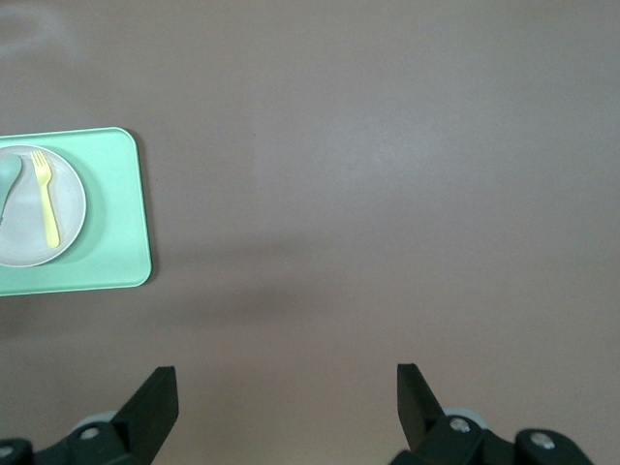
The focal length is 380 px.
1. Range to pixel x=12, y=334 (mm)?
664 mm
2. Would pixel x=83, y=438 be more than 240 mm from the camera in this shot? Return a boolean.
False
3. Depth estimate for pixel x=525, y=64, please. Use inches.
23.2 in
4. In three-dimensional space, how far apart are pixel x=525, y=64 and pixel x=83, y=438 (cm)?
71.0 cm
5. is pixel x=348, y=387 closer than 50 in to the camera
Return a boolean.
True
